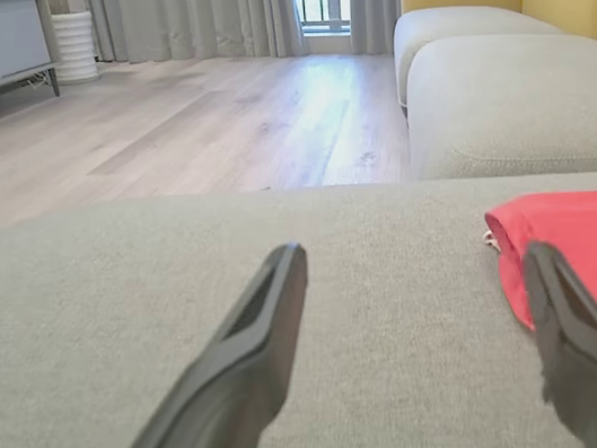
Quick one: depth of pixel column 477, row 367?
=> Roughly 24.7cm.
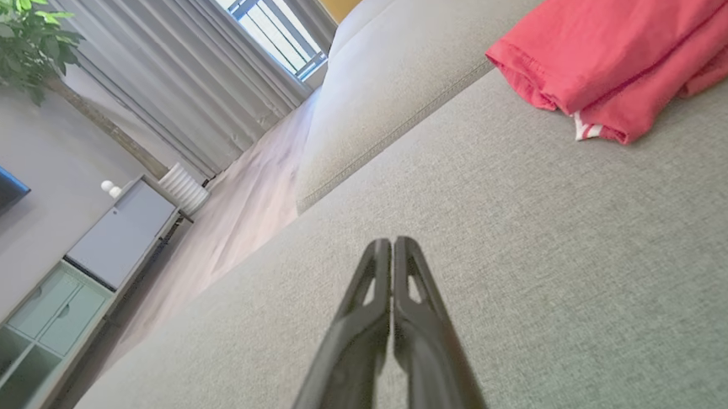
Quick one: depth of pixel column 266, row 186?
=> Roughly 244.5cm.
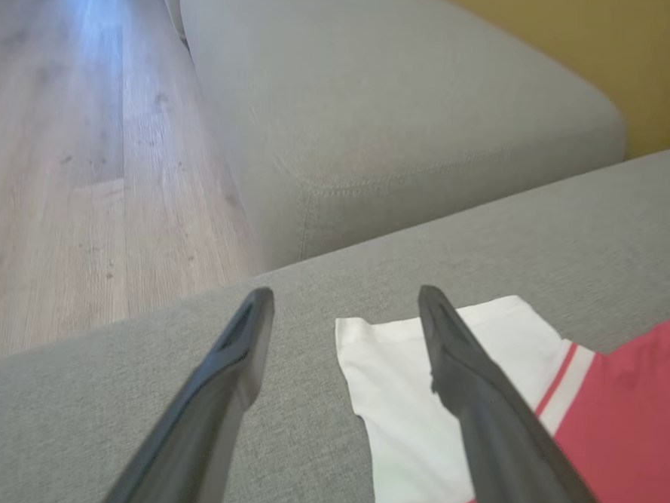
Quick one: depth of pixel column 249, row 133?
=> Roughly 50.6cm.
